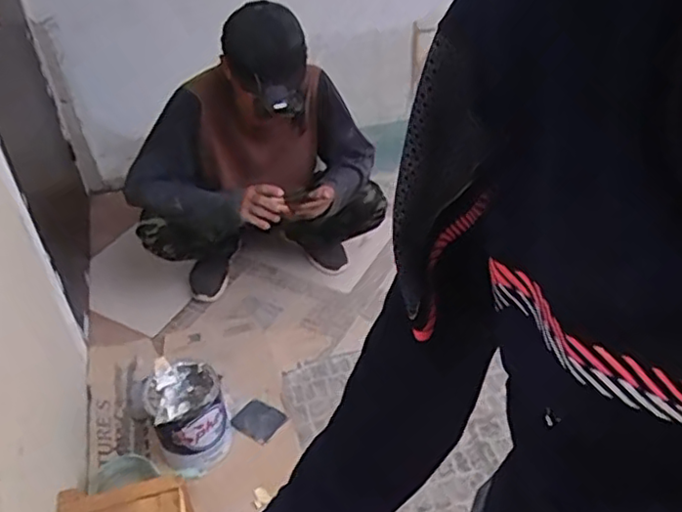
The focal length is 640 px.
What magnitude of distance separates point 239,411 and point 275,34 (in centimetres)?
87.6

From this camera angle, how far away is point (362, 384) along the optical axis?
0.519m

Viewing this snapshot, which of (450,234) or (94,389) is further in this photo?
(94,389)

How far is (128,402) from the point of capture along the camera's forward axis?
5.129 feet

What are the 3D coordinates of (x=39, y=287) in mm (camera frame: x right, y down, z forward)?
(-664, 70, 1416)

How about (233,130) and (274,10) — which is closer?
(274,10)

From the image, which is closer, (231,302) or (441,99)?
(441,99)

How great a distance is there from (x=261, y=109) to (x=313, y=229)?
528 millimetres

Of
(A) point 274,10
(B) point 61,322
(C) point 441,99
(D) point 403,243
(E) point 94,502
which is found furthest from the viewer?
(B) point 61,322

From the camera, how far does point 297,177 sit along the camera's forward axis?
167.5 cm

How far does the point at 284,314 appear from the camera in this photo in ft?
5.918

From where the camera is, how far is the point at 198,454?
4.560ft

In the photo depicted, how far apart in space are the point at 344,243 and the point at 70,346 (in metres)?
0.815

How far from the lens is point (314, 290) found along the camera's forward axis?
1876 millimetres

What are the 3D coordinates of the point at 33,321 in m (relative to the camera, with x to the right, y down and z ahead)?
(-0.677, 0.145, 1.417)

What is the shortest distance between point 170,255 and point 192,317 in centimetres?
23.7

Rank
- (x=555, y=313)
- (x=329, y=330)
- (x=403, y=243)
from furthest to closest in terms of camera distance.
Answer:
(x=329, y=330)
(x=403, y=243)
(x=555, y=313)

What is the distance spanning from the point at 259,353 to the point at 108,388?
1.266 feet

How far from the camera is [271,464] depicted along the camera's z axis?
4.744 ft

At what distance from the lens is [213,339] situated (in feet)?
5.647

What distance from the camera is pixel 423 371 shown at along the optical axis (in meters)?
0.503

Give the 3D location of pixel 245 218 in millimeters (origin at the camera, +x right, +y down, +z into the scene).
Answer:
(-209, -82, 1409)

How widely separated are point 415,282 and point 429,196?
0.064m
